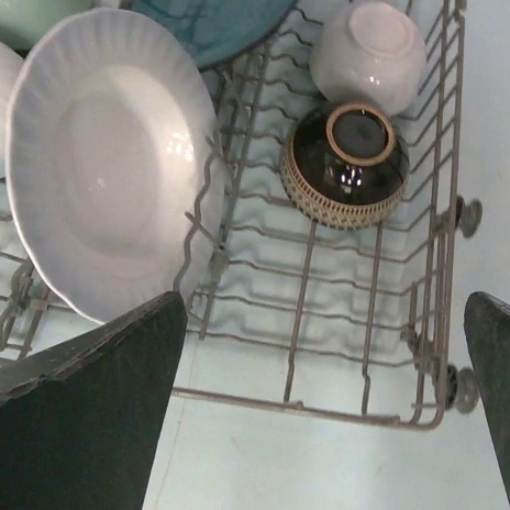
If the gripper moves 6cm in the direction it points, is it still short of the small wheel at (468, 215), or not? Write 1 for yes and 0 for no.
1
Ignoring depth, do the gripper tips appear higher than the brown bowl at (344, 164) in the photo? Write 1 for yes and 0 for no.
0.
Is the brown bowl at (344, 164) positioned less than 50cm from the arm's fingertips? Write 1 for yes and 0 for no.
1
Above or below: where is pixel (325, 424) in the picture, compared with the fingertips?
Below.
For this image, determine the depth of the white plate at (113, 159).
About 29.5cm.
